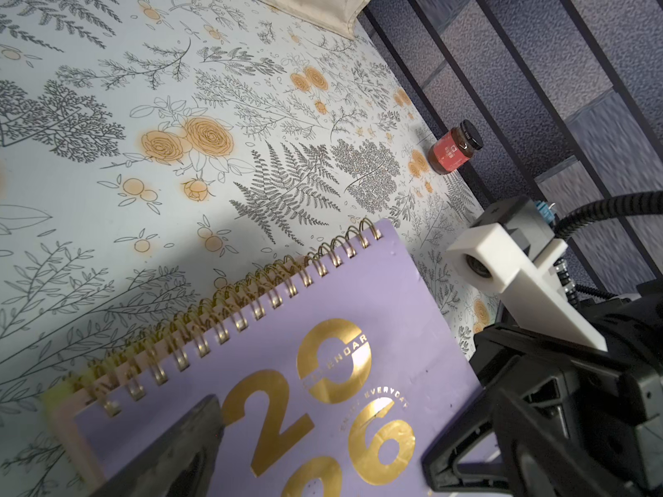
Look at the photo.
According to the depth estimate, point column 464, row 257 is 0.158 m from the camera.
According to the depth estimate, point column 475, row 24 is 0.530 m from the camera.
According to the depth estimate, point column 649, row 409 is 0.113 m from the camera.
